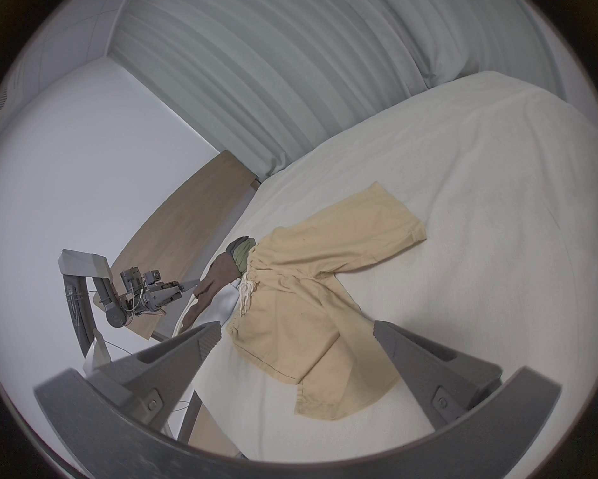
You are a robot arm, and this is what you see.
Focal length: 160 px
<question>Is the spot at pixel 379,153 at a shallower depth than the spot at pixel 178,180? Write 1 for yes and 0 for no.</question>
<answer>1</answer>
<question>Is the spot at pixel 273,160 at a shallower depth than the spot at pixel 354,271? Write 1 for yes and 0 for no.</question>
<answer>0</answer>
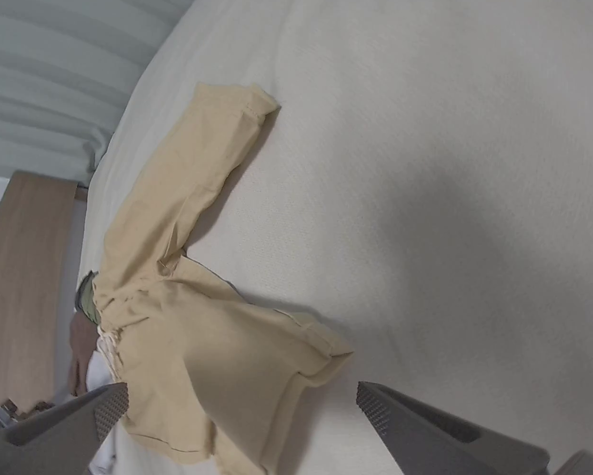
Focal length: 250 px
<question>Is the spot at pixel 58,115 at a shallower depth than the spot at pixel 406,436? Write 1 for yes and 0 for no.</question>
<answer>0</answer>
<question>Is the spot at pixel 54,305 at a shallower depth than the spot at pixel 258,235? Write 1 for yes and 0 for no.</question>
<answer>0</answer>
